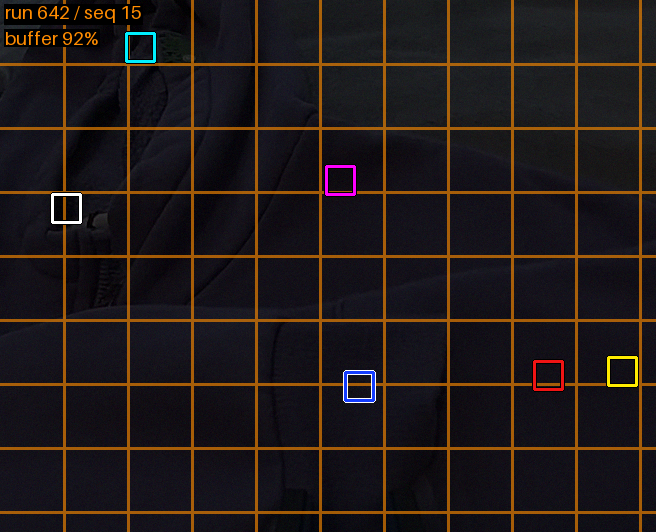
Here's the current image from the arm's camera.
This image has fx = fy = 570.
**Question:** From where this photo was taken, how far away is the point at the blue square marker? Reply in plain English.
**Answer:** About 14.8 centimeters from the camera.

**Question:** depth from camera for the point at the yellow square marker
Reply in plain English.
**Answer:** About 14.3 centimeters.

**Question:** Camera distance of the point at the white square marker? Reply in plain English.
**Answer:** It's roughly 25.2 centimeters from the lens.

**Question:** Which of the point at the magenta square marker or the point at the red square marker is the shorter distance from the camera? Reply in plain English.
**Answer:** Looks like the point at the red square marker.

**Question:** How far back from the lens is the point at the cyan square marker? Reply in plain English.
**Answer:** Maybe 33.5 centimeters.

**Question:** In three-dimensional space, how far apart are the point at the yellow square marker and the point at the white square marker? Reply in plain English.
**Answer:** Roughly 24.2 centimeters in a straight line.

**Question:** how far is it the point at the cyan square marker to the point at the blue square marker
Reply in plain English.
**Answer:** My estimate is 28.8 centimeters.

